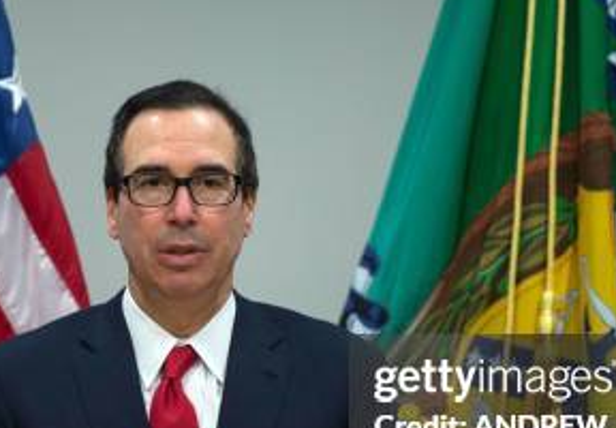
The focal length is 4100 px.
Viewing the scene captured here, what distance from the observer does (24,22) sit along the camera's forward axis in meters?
9.79

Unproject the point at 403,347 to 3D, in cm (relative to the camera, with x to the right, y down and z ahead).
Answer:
(20, 28, 848)

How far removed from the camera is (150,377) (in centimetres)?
720

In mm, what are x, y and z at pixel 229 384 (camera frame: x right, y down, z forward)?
(-135, 295, 7112)

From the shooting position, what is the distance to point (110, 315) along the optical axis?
7.35m

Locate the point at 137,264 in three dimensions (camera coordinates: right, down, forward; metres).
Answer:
(-0.30, 0.09, 7.12)

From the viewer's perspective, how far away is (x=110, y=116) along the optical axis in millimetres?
9774

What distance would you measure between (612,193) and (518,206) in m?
0.21

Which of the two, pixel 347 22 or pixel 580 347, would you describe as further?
pixel 347 22

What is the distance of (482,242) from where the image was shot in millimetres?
8506

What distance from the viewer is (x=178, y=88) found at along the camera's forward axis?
286 inches

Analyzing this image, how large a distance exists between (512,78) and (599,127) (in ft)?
0.91

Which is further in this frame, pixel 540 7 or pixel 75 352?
pixel 540 7

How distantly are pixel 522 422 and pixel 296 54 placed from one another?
5.43ft

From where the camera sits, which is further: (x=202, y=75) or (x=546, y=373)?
(x=202, y=75)

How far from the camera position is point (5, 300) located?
28.6 ft

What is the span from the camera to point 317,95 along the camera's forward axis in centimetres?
978

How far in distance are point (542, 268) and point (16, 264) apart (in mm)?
1151

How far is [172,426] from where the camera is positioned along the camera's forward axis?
7093 millimetres

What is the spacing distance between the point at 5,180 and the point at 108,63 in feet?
3.56

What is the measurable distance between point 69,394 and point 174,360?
198 millimetres
